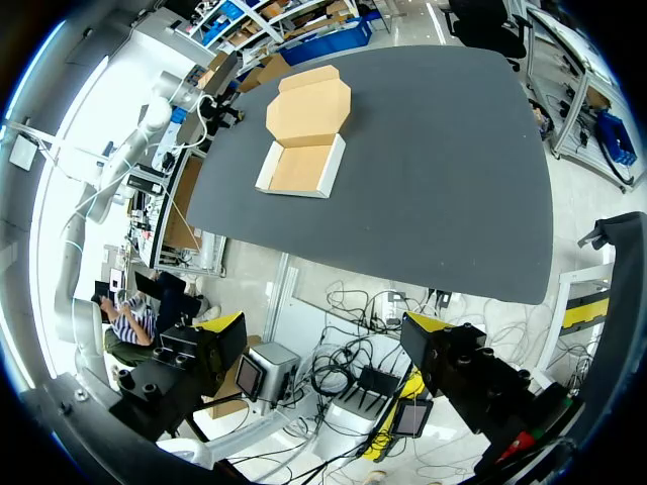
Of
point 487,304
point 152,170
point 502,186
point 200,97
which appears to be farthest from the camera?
point 152,170

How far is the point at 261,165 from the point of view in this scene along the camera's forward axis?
58.0cm

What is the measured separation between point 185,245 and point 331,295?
1298 millimetres

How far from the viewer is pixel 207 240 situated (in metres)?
1.624

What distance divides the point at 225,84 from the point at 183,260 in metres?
2.058

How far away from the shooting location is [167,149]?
1803 mm

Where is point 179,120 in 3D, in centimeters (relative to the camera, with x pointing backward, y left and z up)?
(-170.2, 166.9, 139.4)

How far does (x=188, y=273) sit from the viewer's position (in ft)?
4.666

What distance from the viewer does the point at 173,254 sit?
2.036 metres

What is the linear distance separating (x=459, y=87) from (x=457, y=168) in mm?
242

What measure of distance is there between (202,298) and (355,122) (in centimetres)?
204.7

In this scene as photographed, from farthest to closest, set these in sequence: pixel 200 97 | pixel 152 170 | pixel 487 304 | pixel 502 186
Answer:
1. pixel 152 170
2. pixel 487 304
3. pixel 200 97
4. pixel 502 186

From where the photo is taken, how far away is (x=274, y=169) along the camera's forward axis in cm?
53.9

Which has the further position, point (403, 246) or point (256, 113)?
point (256, 113)

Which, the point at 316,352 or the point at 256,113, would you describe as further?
the point at 316,352

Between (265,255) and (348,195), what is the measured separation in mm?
1215

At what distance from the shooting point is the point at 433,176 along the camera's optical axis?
33.7 centimetres

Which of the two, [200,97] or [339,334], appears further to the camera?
[339,334]

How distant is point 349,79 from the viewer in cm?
48.9

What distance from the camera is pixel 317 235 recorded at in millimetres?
433

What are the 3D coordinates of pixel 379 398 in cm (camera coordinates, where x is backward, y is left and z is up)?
(-82.8, -26.8, -77.5)

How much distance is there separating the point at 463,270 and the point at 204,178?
0.945 metres

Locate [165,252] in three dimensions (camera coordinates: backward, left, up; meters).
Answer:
(-1.966, 1.865, -0.107)
